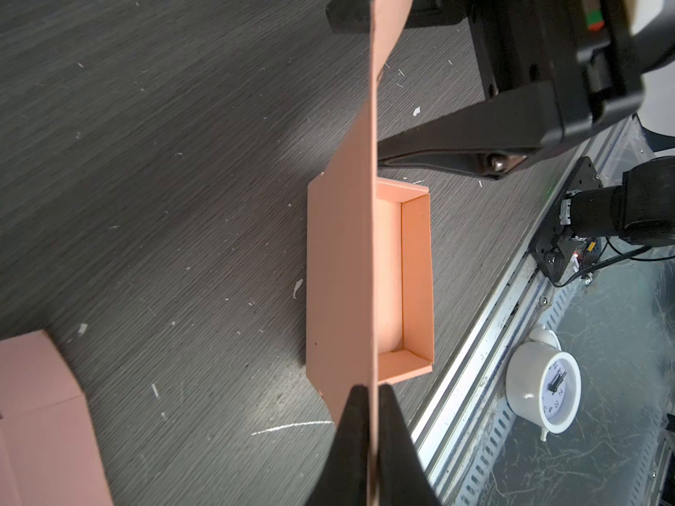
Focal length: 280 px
please estimate depth for point (182, 57)
(in cm) Answer: 22
How much larger is the depth of point (481, 390) than that of point (129, 174)? (in cm) Answer: 11
Say the depth of point (403, 357). (in cm) Answer: 25
